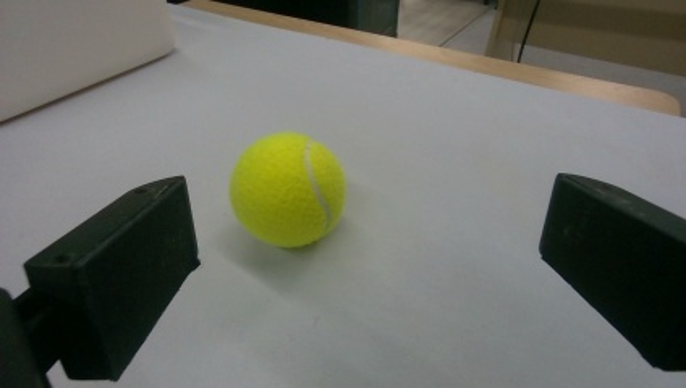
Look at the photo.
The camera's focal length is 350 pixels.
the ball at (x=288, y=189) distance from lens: 7.0 inches.
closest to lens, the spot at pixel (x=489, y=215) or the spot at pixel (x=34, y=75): The spot at pixel (x=489, y=215).
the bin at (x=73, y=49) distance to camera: 13.6 inches.
